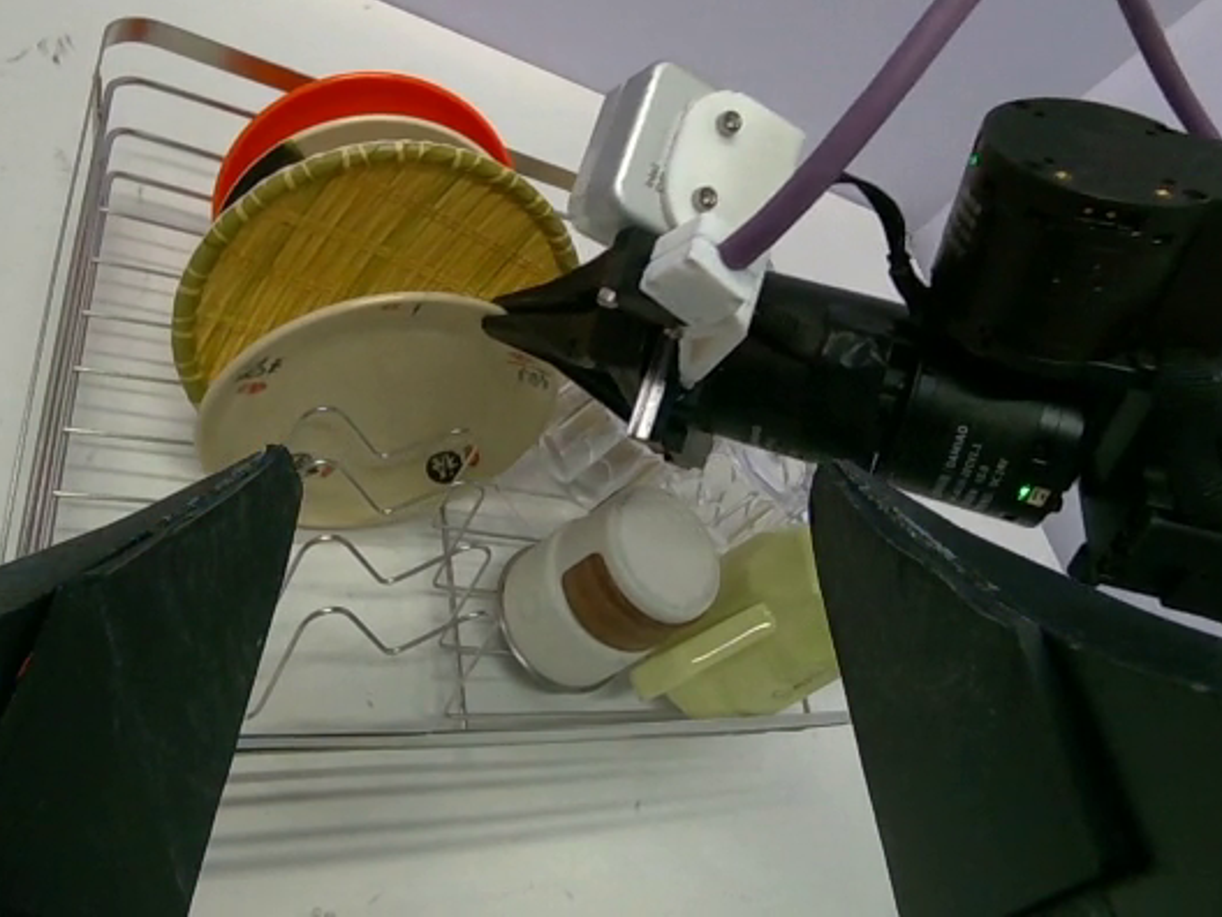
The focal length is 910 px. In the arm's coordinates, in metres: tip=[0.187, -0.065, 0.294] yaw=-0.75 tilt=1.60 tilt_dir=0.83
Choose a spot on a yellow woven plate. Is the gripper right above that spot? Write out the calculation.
Yellow woven plate: pixel (387, 216)
Where the gripper would land: (137, 839)
Gap right in the image ≈ 0.000 m
Gap up in the image ≈ 0.207 m
Image right, in the arm's axes = (cos(yaw), sin(yaw)) = (cos(-0.75), sin(-0.75)) = (0.732, -0.682)
Image up, in the arm's axes = (-sin(yaw), cos(yaw)) = (0.682, 0.732)
Move = gap right × image right + gap up × image up = 0.000 × (0.732, -0.682) + 0.207 × (0.682, 0.732) = (0.141, 0.152) m
Goal = tip + move = (0.187, -0.065) + (0.141, 0.152) = (0.328, 0.087) m
Length of the move = √(0.141² + 0.152²) = 0.207 m
Lined up (within 0.02 m)? 0.207 ≥ 0.02, so no
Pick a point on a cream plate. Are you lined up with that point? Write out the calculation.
Cream plate: pixel (396, 406)
Where the gripper would land: (137, 839)
Gap right in the image ≈ 0.038 m
Gap up in the image ≈ 0.164 m
Image right, in the arm's axes = (cos(yaw), sin(yaw)) = (cos(-0.75), sin(-0.75)) = (0.732, -0.682)
Image up, in the arm's axes = (-sin(yaw), cos(yaw)) = (0.682, 0.732)
Move = gap right × image right + gap up × image up = 0.038 × (0.732, -0.682) + 0.164 × (0.682, 0.732) = (0.140, 0.094) m
Goal = tip + move = (0.187, -0.065) + (0.140, 0.094) = (0.327, 0.029) m
Length of the move = √(0.140² + 0.094²) = 0.169 m
Lined up (within 0.02 m)? 0.169 ≥ 0.02, so no
